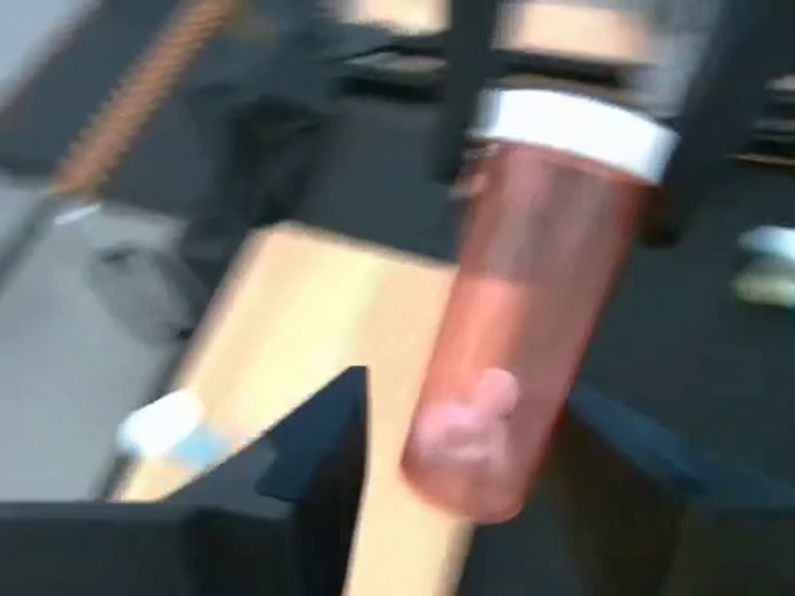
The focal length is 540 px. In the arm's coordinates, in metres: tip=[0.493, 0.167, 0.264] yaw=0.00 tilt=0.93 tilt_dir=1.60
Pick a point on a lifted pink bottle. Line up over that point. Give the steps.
Lifted pink bottle: at (515, 331)
Spot straight below the gripper: (446, 396)
Offset right in the image ≈ 0.009 m
Offset up in the image ≈ -0.005 m (measured parallel to the ground, though from here the point appears above the landing spot)
Image right, in the arm's axes = (cos(yaw), sin(yaw)) = (cos(0.00), sin(0.00)) = (1.000, 0.000)
Image up, in the arm's axes = (-sin(yaw), cos(yaw)) = (0.000, 1.000)
Move = offset right × image right + offset up × image up = 0.009 × (1.000, 0.000) + (-0.005) × (0.000, 1.000) = (0.009, -0.005) m
Goal = tip + move = (0.493, 0.167) + (0.009, -0.005) = (0.502, 0.162) m
Length of the move = √(0.009² + (-0.005)²) = 0.010 m
Lined up before the move (within 0.02 m)? 0.010 < 0.02, so yes
